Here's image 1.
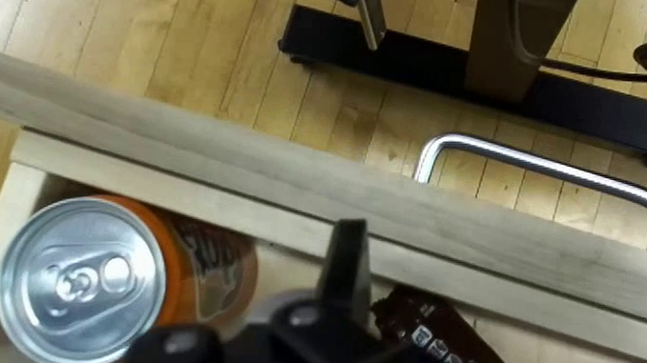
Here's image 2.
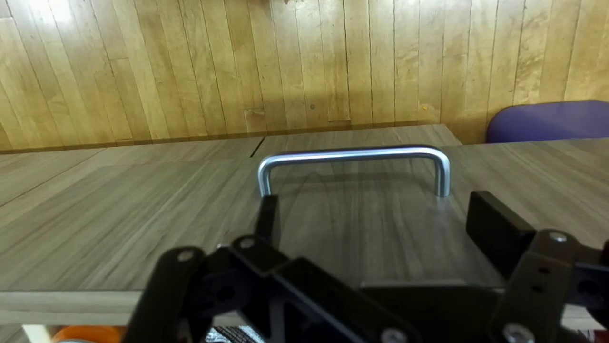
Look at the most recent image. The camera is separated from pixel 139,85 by 95.6 centimetres.
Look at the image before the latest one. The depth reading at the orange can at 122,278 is 23.3 centimetres.
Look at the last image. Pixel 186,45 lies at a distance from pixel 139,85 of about 18.4 centimetres.
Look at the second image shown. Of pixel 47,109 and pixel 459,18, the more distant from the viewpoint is pixel 47,109.
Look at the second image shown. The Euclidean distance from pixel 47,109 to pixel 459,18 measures 114.5 centimetres.
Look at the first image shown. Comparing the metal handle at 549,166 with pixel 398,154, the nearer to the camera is the metal handle at 549,166.
